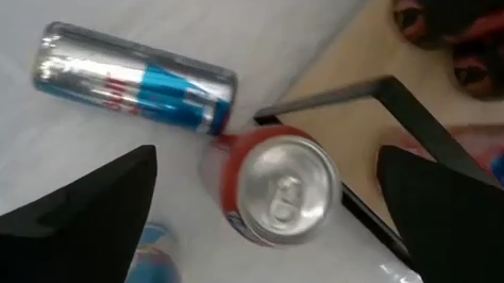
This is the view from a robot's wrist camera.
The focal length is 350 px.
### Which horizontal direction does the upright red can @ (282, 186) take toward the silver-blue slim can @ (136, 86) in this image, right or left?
Left

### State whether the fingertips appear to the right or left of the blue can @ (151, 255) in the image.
Right

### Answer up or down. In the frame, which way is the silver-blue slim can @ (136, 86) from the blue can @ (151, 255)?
Up

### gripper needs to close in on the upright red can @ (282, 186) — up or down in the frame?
Down

